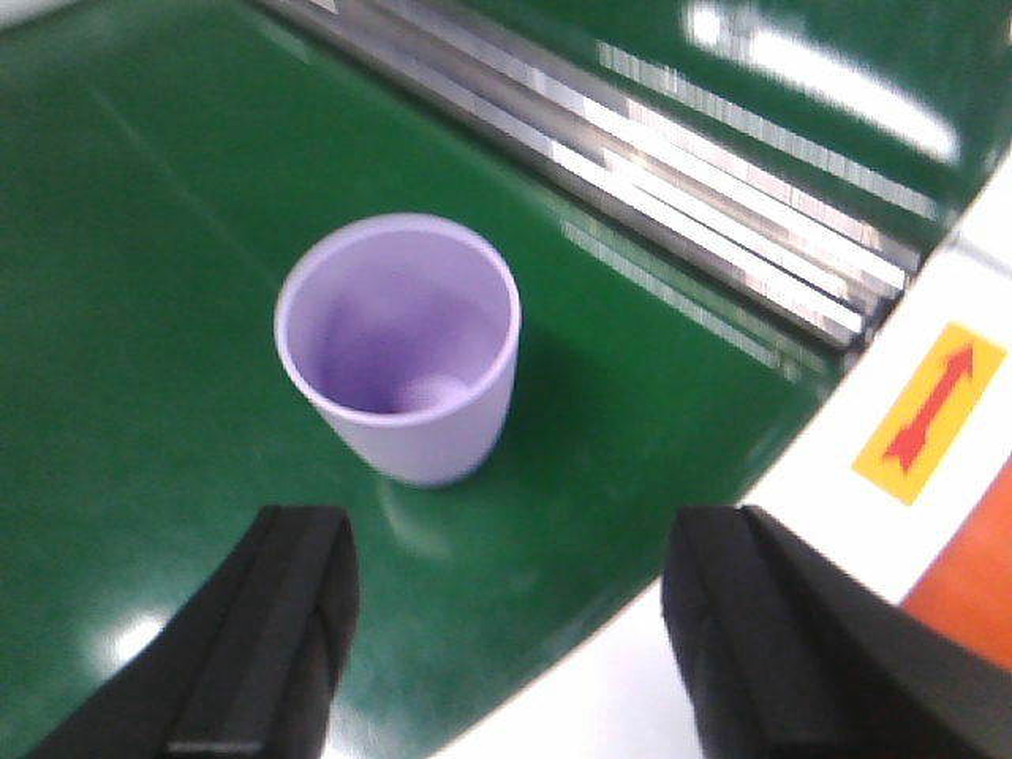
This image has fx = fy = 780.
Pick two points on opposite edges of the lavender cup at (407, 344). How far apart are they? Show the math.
True size ~ 7.7 cm
Opposite edges: (329, 423), (499, 253)
Apparent size = sqrt((499 - 329)**2 + (423 - 253)**2) = 240 px
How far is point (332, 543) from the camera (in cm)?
10.4
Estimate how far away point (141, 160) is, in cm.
40.8
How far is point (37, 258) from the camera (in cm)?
38.3
